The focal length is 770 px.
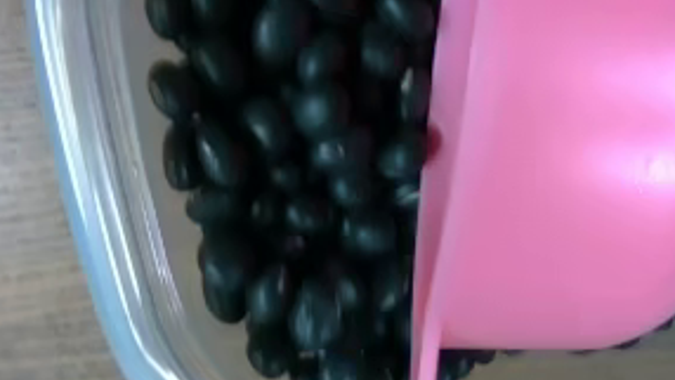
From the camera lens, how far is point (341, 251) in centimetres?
12.7

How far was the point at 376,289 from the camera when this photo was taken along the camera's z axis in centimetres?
12.7

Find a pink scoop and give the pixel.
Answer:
(621, 83)

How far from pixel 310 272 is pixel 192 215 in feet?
0.068

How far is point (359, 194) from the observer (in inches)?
4.88

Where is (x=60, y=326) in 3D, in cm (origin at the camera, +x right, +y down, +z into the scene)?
(-6.8, 3.4, 19.7)

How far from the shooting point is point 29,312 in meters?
0.197

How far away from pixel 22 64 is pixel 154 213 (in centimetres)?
8.6

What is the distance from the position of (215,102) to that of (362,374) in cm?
5.0

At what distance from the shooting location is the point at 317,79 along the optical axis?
12.2 centimetres

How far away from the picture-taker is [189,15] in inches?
4.90

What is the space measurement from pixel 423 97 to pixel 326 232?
0.089 ft

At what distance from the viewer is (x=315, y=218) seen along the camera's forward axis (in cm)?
12.6

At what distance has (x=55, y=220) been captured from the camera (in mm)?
193

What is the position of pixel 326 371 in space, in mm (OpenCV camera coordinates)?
(-1, 30, 125)
